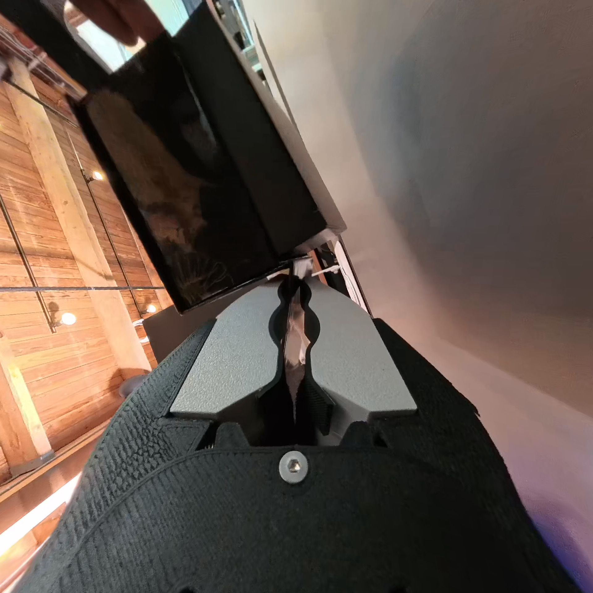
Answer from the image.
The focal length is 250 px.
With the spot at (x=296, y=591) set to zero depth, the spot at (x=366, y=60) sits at 3.8 inches.
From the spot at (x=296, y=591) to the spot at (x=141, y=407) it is 2.0 inches.
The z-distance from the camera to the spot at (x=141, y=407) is 2.5 inches.
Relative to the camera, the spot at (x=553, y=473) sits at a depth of 4.5 inches.
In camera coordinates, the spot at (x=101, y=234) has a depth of 145.4 inches.
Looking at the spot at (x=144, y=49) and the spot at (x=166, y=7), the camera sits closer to the spot at (x=144, y=49).
